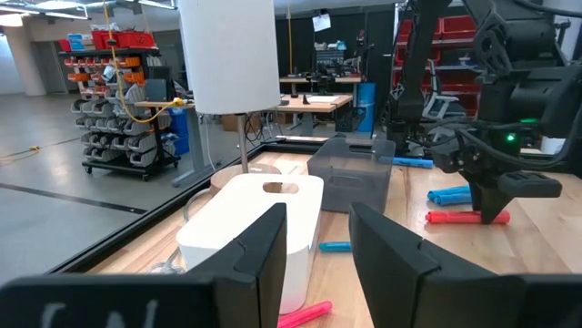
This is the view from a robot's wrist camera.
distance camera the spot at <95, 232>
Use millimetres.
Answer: 2070 millimetres
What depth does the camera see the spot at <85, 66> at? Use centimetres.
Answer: 276.4 centimetres
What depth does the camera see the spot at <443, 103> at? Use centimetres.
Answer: 367.1 centimetres
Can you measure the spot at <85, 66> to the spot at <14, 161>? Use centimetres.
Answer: 193.5 centimetres
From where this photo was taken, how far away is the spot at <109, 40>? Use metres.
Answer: 2.491 metres
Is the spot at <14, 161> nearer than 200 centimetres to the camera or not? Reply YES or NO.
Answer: NO
